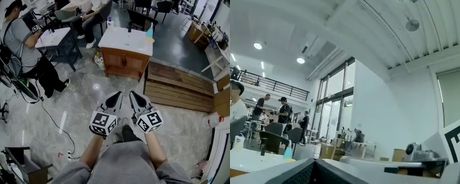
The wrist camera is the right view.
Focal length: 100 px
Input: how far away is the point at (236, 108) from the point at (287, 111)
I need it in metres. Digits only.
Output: 1.70
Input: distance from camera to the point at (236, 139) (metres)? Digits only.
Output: 0.43
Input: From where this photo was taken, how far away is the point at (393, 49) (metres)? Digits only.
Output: 2.10
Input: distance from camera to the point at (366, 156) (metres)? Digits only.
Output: 1.94
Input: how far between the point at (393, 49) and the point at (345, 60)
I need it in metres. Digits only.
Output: 3.34
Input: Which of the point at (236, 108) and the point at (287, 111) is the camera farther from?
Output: point at (287, 111)
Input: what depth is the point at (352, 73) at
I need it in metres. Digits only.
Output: 4.63
